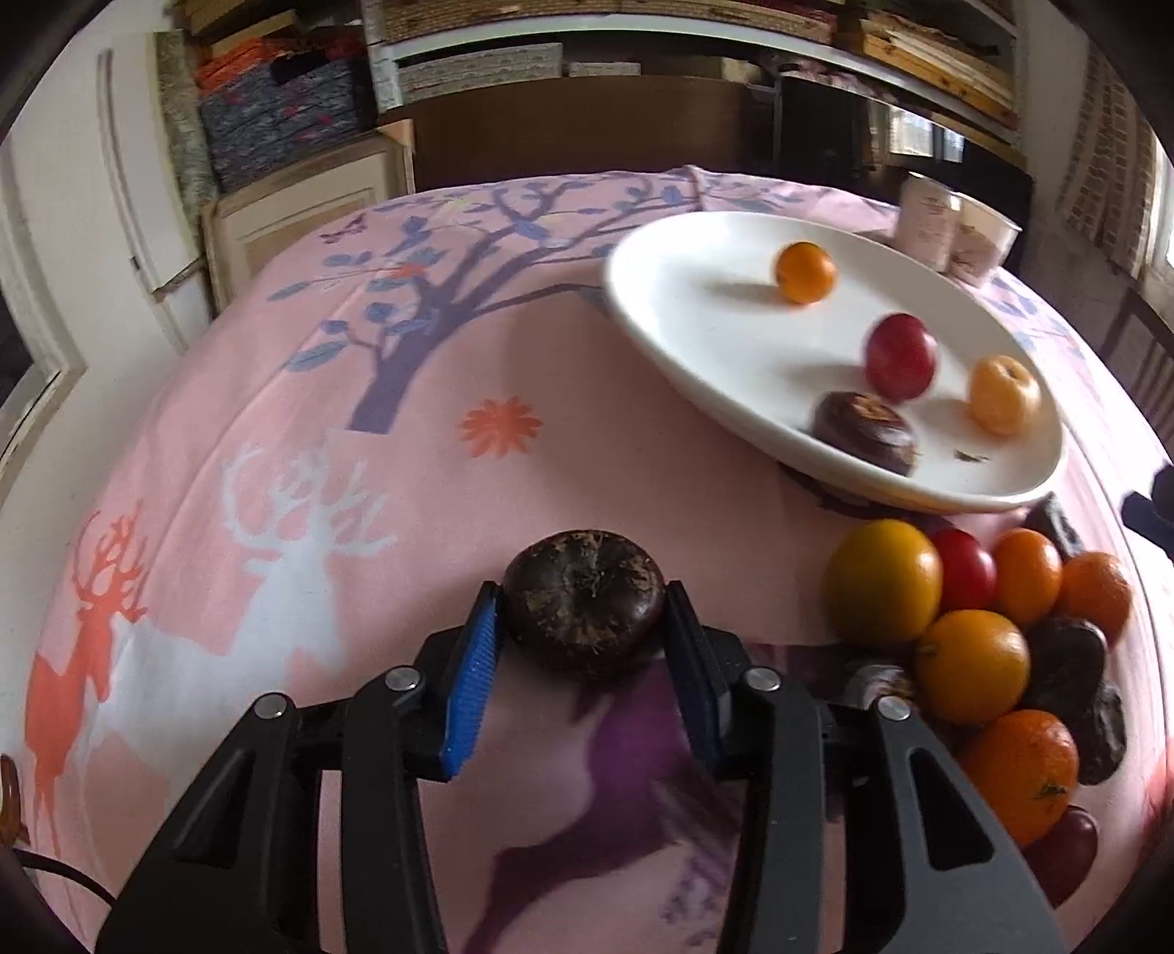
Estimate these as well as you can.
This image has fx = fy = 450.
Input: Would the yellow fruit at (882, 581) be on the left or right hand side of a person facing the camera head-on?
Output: left
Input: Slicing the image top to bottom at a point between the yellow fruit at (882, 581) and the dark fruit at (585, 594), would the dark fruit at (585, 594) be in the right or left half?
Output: left
